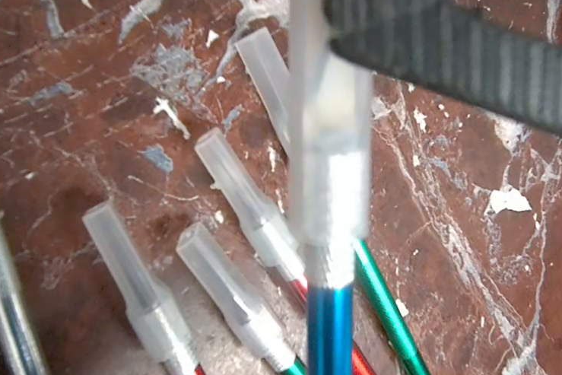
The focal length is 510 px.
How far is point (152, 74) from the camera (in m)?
0.140
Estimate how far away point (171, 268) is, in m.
0.142
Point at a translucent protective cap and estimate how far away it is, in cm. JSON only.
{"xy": [248, 315], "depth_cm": 14.5}
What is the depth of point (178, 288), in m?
0.143
